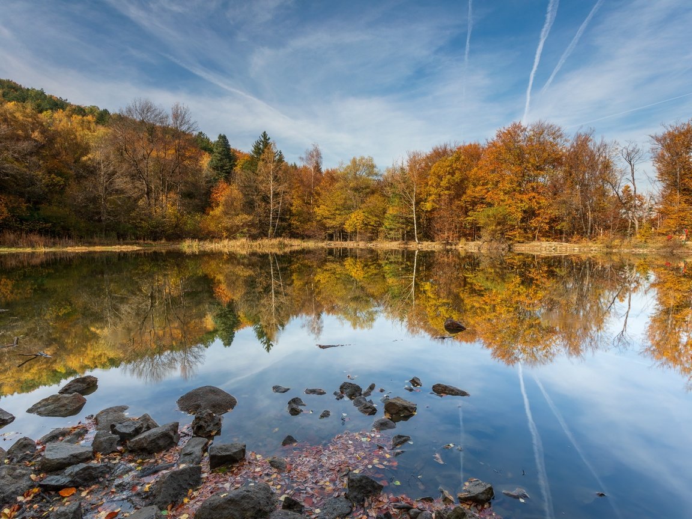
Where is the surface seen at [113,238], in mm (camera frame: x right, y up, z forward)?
(-23599, 2107, 35750)

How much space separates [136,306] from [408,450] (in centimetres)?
980

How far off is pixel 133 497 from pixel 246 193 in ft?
136

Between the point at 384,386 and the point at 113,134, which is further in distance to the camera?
the point at 113,134

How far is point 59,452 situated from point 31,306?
30.1ft

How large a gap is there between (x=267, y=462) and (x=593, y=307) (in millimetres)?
10713

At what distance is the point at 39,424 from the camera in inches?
173

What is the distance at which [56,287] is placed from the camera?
43.1 feet

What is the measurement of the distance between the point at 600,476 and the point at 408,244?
40.5 metres

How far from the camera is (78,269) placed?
18.5 meters

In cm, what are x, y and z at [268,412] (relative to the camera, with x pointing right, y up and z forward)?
(-103, -203, 468)

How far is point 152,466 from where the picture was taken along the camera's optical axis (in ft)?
11.6

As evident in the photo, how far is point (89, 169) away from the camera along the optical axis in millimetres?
36844

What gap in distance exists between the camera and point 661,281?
14852 mm

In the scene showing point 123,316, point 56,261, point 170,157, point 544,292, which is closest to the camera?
point 123,316

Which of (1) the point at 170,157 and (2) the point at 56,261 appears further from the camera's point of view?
(1) the point at 170,157

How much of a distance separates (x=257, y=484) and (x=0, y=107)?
149ft

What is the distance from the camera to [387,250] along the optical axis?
40344 millimetres

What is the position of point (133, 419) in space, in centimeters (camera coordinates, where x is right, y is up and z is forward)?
(-263, -198, 435)

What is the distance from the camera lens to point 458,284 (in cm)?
1448

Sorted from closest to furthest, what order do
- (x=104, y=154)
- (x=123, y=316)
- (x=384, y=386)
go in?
(x=384, y=386), (x=123, y=316), (x=104, y=154)

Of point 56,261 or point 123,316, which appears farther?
point 56,261

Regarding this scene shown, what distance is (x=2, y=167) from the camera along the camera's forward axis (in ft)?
91.4
